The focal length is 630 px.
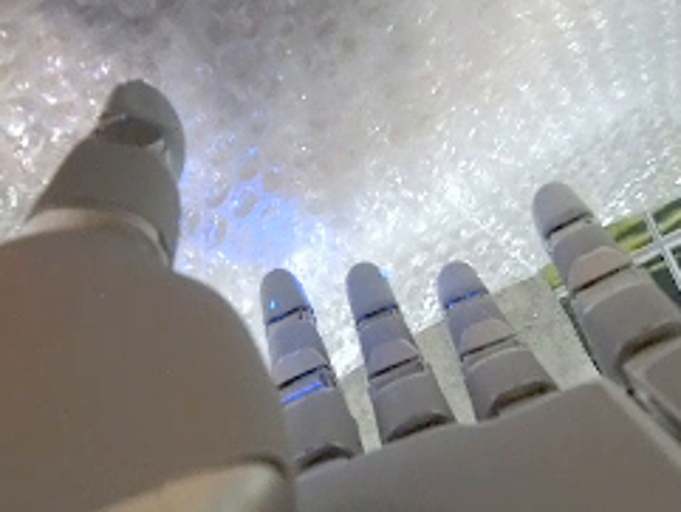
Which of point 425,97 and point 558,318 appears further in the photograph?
point 558,318

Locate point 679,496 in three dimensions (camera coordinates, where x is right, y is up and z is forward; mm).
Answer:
(34, -22, 62)

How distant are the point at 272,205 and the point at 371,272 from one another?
1.67 inches

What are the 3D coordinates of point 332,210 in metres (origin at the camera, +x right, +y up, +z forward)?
(-0.003, 0.012, 0.191)

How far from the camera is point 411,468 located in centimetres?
7.0

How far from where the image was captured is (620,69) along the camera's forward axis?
0.232 meters

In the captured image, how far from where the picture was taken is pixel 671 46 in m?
0.225

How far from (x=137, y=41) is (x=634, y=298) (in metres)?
0.103

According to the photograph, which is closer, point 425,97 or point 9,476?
point 9,476

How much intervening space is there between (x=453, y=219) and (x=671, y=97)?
0.370ft

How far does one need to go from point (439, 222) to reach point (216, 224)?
82 millimetres

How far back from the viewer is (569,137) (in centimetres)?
25.5

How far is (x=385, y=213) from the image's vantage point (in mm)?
203

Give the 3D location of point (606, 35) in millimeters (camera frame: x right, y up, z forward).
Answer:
(88, 67, 211)

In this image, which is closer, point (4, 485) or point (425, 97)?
point (4, 485)

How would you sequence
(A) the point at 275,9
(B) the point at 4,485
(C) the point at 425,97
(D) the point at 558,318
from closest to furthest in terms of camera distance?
(B) the point at 4,485
(A) the point at 275,9
(C) the point at 425,97
(D) the point at 558,318

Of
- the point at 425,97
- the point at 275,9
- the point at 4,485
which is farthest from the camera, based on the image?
the point at 425,97

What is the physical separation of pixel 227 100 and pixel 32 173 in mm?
47

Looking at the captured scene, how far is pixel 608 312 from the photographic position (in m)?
0.107

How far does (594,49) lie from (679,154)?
110 millimetres

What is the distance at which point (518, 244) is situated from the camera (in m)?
0.270

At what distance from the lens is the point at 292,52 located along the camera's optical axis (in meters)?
0.152

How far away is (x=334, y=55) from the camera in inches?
6.31
